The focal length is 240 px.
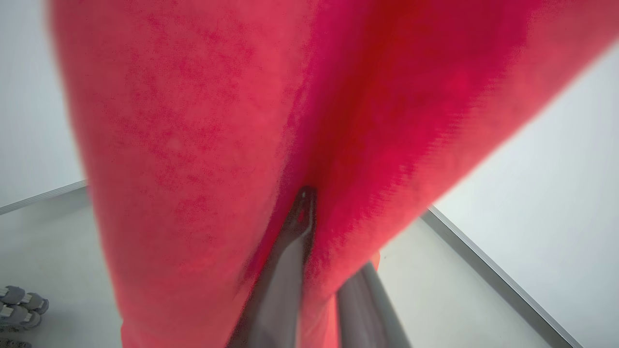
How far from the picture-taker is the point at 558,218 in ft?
1.356

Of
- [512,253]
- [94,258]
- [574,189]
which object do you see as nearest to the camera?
[574,189]

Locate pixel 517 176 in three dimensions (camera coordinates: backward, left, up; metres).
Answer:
(-0.441, -0.397, -0.006)

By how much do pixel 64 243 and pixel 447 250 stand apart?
880 millimetres

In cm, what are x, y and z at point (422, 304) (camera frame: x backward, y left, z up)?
(-52.3, -25.4, -29.7)

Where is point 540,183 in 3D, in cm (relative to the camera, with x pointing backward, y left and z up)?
(-41.7, -42.2, -2.0)

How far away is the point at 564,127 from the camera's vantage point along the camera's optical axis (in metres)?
0.366

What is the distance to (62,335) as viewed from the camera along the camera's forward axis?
35.4 cm

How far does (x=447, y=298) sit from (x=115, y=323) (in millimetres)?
673

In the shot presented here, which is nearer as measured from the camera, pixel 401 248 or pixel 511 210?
pixel 511 210

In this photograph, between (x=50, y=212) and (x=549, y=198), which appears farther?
(x=50, y=212)

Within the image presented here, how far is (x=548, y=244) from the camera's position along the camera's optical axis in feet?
1.440

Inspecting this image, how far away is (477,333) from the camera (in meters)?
0.506

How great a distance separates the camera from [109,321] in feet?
1.258

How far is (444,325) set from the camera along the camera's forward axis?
19.83 inches

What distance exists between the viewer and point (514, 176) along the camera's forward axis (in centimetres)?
44.5

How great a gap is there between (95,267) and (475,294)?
833 mm

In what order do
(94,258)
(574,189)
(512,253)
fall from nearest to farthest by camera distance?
(574,189) < (94,258) < (512,253)

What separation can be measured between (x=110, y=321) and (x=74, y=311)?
0.065 m

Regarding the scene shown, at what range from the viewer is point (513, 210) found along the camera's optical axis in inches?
18.37

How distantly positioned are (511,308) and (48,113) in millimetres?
1016

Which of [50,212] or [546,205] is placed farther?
[50,212]

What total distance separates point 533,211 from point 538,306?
9.19 inches
